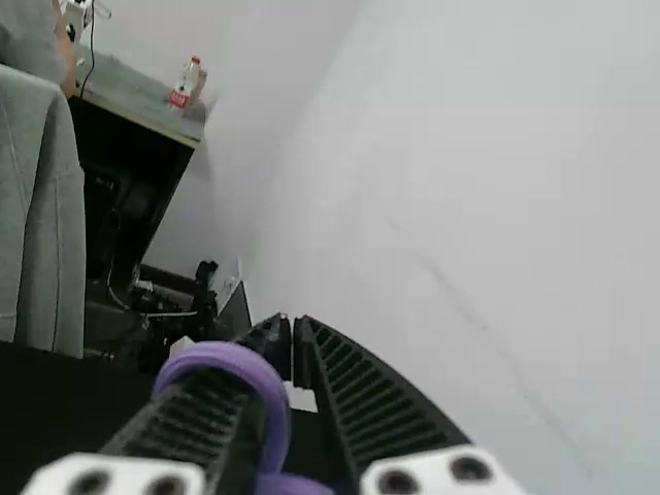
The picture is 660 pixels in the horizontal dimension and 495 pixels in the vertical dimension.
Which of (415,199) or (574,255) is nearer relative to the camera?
(574,255)

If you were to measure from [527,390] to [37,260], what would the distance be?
68.1 centimetres

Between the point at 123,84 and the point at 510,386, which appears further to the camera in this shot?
the point at 123,84

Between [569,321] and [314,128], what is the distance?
1133mm

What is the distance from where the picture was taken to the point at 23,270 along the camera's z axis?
25.62 inches

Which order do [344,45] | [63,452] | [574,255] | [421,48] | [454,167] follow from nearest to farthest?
1. [63,452]
2. [574,255]
3. [454,167]
4. [421,48]
5. [344,45]

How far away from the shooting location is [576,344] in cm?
54.7

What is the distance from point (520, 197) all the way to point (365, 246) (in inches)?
15.06

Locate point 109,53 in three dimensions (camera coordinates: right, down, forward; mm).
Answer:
(-784, -699, 1722)

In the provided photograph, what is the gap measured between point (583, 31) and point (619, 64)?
0.354 ft

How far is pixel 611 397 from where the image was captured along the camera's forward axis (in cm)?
49.7

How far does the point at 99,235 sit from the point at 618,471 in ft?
6.062

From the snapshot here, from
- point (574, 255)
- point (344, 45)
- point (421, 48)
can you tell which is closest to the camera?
point (574, 255)

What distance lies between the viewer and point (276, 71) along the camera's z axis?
1685 millimetres

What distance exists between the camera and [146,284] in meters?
1.860

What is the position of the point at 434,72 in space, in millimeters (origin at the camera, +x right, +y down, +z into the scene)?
(248, -374, 1028)

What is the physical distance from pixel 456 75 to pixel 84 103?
4.374ft

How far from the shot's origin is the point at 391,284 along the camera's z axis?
2.904 ft

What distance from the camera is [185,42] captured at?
5.634 ft

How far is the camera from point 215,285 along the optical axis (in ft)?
6.018

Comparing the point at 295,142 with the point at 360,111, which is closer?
the point at 360,111

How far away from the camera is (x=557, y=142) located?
67.4cm

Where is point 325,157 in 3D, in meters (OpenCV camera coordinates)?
(0.009, -0.252, 1.371)
